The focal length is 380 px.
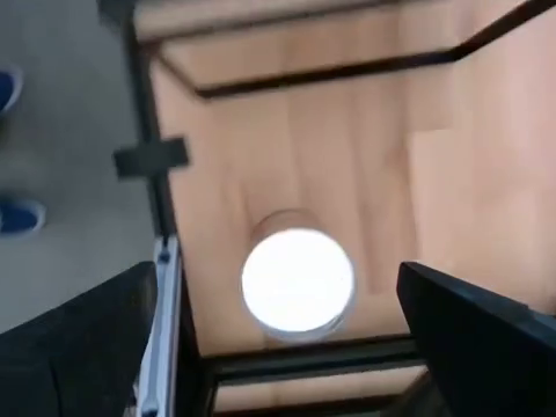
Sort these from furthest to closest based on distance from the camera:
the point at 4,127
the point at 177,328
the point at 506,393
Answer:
the point at 4,127 > the point at 177,328 > the point at 506,393

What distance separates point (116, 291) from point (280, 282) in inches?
5.95

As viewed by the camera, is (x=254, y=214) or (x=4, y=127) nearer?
(x=254, y=214)

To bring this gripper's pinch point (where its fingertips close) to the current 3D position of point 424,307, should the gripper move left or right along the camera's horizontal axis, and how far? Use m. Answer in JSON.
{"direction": "right", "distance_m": 0.034}

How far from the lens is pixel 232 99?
0.29 metres

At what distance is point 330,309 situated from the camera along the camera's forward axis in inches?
8.93

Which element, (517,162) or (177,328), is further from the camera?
(517,162)

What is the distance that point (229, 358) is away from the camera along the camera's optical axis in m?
0.31

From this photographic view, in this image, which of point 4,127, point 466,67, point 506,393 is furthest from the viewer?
point 4,127

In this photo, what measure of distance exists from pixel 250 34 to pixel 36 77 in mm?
994

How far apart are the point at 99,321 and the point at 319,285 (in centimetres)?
16.9

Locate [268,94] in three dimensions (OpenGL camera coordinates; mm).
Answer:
(-8, 89, -294)

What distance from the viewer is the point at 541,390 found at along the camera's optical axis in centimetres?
6.5

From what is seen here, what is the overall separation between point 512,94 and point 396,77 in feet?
0.29

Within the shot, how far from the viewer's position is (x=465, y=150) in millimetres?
303

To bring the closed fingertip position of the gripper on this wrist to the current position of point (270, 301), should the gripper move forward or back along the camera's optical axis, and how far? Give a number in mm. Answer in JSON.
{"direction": "forward", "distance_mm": 115}

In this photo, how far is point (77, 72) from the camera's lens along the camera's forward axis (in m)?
1.00

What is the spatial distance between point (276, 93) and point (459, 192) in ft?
0.54

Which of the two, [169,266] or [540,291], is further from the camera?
[540,291]

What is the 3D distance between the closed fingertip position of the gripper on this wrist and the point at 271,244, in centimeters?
11.5

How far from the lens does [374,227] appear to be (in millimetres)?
308

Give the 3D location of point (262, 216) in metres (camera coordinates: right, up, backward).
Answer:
(-0.013, -0.006, -0.306)

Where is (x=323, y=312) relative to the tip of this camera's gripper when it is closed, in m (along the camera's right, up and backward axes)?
(0.025, -0.043, -0.117)

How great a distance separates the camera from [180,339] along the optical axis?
28.8 cm

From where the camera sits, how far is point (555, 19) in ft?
0.96

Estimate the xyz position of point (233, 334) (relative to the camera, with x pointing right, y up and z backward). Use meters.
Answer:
(-0.038, -0.107, -0.317)

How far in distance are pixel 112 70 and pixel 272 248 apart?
3.210 ft
